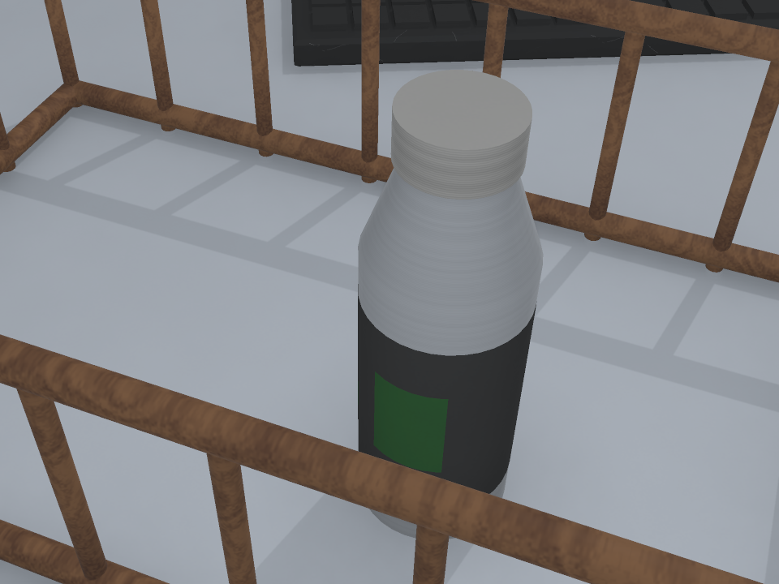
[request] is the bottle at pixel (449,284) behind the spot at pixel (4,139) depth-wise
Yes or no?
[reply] no
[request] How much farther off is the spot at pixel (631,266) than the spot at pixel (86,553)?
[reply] 0.118 metres
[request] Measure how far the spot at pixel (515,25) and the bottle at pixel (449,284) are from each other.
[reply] 0.283 metres
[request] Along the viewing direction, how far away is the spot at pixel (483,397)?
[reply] 0.254 metres
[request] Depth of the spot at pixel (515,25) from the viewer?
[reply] 0.479 metres
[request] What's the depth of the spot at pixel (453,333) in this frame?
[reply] 0.236 metres
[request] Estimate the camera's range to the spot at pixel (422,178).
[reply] 0.217 metres
